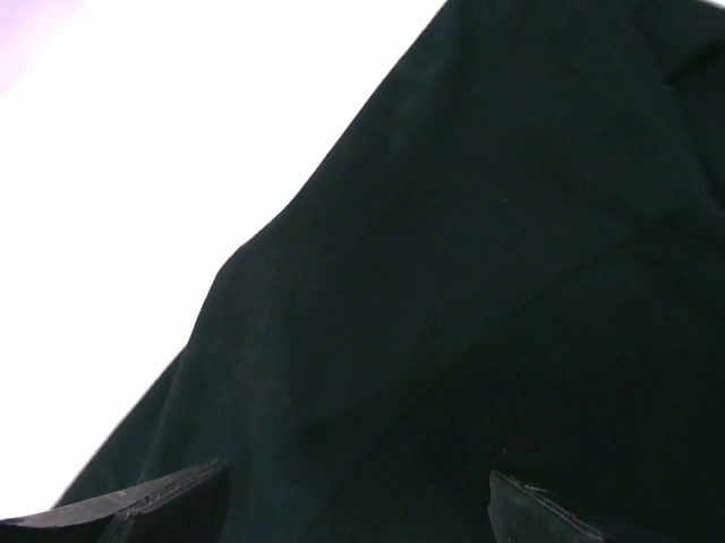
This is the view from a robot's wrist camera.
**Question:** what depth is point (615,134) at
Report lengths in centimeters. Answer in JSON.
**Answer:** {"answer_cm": 13.5}

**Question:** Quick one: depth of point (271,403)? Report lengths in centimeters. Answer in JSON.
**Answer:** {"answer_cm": 17.1}

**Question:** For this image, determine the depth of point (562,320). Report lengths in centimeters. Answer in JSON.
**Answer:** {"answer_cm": 13.6}

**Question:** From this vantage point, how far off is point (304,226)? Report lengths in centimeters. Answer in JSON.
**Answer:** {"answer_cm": 17.5}

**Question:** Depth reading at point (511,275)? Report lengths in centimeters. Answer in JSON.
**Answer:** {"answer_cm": 14.3}

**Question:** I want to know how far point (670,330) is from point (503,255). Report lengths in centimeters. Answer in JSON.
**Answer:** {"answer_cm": 5.0}

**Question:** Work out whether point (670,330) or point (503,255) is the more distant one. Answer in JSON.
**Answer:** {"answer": "point (503,255)"}

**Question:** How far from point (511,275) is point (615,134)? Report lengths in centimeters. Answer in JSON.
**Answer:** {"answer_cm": 5.3}

